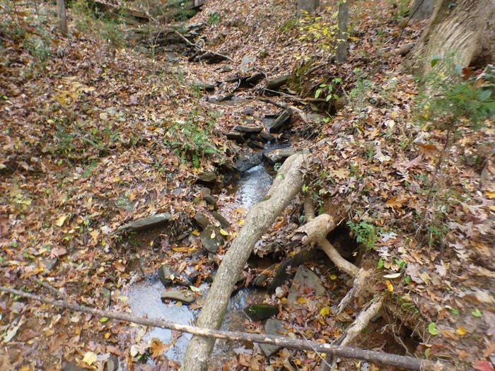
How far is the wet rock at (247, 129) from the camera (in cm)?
470.0
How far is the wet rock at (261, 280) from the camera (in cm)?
275.0
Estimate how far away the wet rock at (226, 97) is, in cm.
560.0
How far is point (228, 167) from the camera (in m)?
3.065
